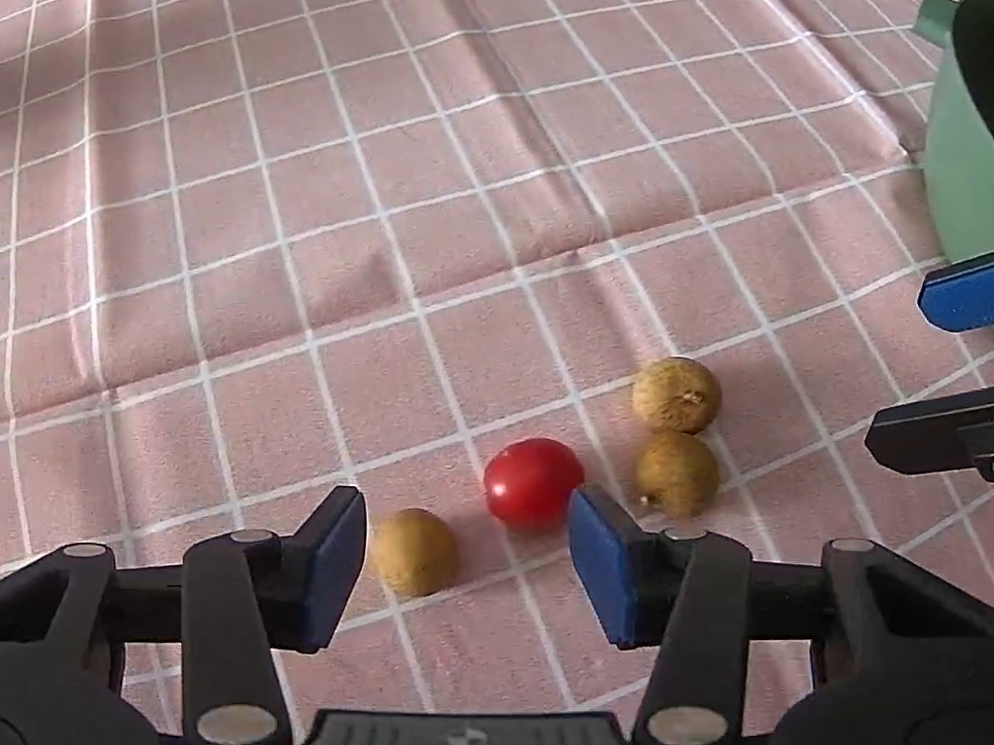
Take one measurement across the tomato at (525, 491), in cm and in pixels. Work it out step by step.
Real size ≈ 2.9 cm
Edges: (506, 527), (553, 440)
Size in the image = √((553 − 506)² + (527 − 440)²) = 99 px
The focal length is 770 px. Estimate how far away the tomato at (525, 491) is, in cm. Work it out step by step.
Depth = focal length × real size / size in the image = 770 × 2.9 / 99 = 22.6 cm
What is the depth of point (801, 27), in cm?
35.0
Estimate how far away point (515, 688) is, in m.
0.205
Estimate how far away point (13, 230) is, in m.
0.290
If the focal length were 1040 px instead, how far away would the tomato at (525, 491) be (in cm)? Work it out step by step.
Depth = focal length × real size / size in the image = 1040 × 2.9 / 99 = 30.5 cm
